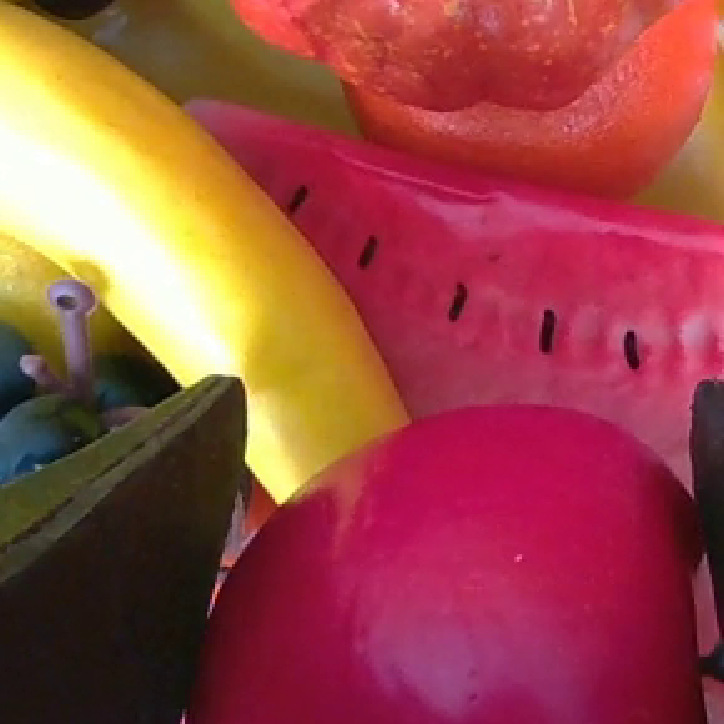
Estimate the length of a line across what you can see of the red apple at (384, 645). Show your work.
Actual span ≈ 5.6 cm
Opposite edges: (205, 645), (695, 645)
Apparent span = 695 - 205 = 490 px
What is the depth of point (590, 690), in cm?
9.3
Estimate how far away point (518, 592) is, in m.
0.097
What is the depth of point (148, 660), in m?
0.106
